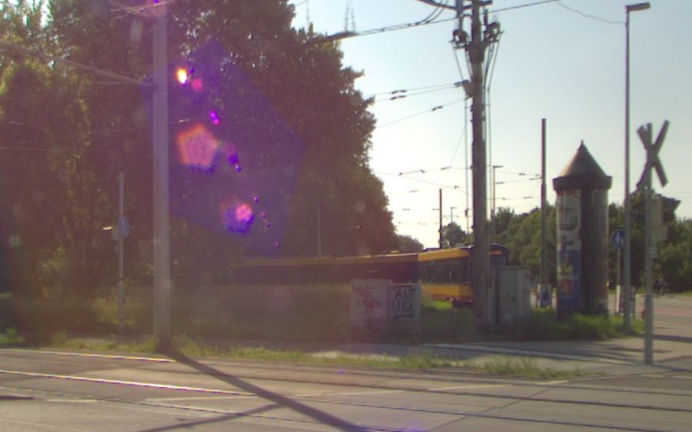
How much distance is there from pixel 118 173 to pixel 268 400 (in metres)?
31.1

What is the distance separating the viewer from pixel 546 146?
123ft

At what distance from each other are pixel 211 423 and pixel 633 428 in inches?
185

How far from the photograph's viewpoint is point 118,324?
23.8 metres

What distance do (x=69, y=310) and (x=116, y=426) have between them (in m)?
21.7

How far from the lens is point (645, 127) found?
16.9 metres

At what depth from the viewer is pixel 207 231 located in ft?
140

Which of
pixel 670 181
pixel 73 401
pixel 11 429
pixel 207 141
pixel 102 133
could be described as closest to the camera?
pixel 11 429

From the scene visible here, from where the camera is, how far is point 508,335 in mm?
20784

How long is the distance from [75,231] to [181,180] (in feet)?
57.1

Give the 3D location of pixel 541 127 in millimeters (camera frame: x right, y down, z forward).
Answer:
(8492, -3687, 37405)

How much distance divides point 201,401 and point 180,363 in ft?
16.6

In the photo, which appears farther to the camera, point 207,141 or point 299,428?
point 207,141

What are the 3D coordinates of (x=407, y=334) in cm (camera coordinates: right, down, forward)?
(152, 284, 2075)

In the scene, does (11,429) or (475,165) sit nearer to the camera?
(11,429)

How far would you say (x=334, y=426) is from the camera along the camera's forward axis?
30.1ft

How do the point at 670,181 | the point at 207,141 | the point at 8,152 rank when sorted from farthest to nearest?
the point at 207,141 → the point at 8,152 → the point at 670,181

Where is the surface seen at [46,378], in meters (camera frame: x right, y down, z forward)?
(-4.93, 2.56, 13.25)

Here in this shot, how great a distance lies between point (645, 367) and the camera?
15816 mm

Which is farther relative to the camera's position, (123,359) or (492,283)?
(492,283)

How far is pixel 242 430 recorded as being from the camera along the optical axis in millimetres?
8673

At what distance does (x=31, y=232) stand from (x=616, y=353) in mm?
35428

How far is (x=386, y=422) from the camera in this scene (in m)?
9.42
